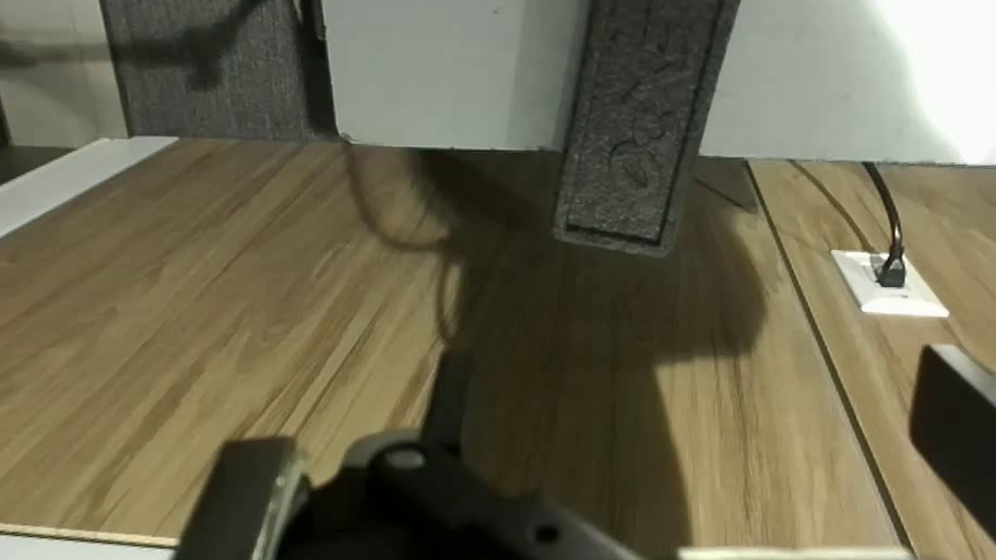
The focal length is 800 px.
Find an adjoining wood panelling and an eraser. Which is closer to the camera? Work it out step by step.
Adjoining wood panelling: at (187, 260), depth ≈ 90.1 cm
Eraser: at (648, 74), depth ≈ 30.0 cm
Depths: 30.0 < 90.1
Closer: eraser
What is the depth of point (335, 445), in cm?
60.8
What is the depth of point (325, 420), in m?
0.637
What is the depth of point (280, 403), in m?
0.657
